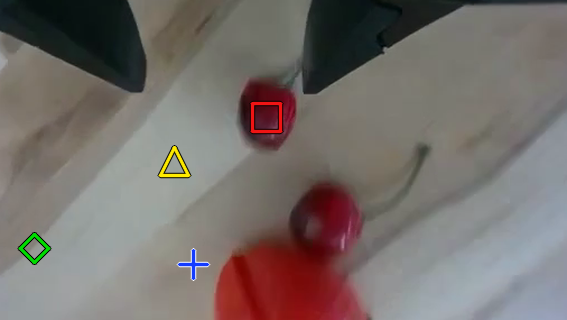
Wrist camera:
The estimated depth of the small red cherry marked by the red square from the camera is 112 mm.
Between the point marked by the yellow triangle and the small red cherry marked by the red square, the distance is 42 mm.
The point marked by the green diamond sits 143 mm from the camera.
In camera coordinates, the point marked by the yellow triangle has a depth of 131 mm.
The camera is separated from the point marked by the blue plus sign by 138 mm.
